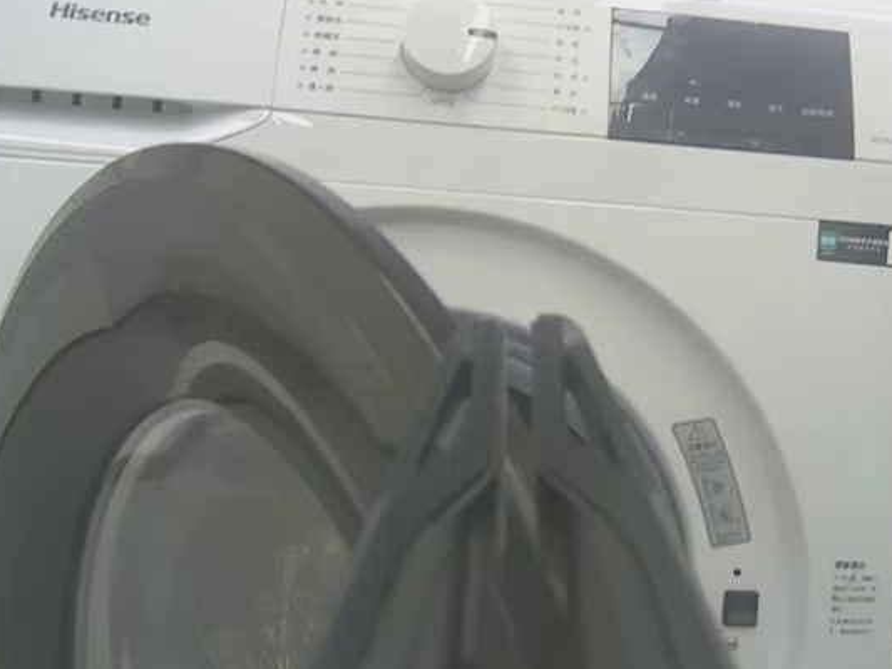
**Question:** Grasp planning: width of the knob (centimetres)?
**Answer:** 5.3

